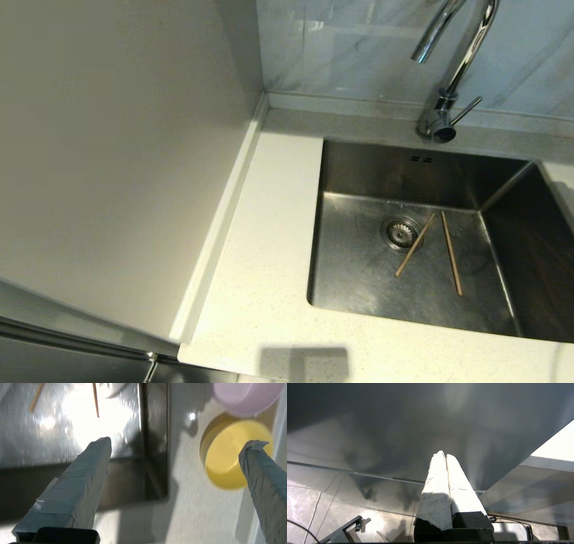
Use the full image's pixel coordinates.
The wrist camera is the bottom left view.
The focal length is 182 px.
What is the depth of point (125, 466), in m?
0.49
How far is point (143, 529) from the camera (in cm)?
35.9
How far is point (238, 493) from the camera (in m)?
0.38
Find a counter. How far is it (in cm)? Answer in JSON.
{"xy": [192, 512], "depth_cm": 37.0}
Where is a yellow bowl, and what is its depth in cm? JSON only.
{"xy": [229, 454], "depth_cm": 32.7}
